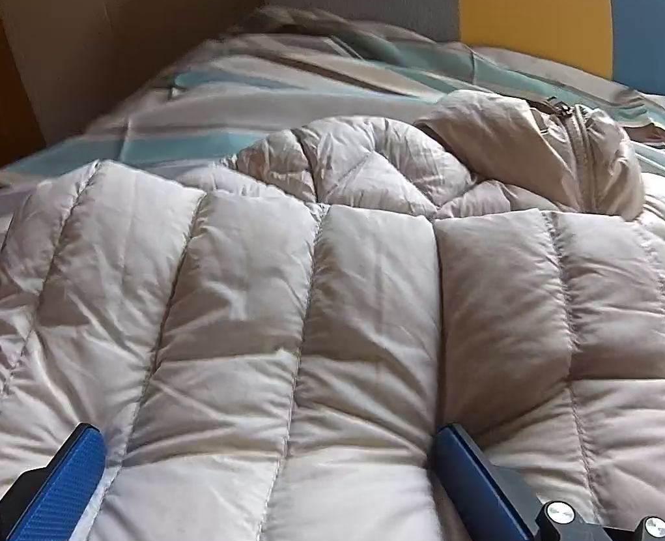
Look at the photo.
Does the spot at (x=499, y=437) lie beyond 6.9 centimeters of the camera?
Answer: yes
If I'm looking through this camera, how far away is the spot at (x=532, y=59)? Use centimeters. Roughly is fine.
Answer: 69 centimeters
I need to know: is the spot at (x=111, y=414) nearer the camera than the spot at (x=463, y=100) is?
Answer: yes
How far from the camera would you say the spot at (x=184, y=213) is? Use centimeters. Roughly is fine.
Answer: 15 centimeters
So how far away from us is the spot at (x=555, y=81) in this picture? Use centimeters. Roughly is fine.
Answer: 69 centimeters
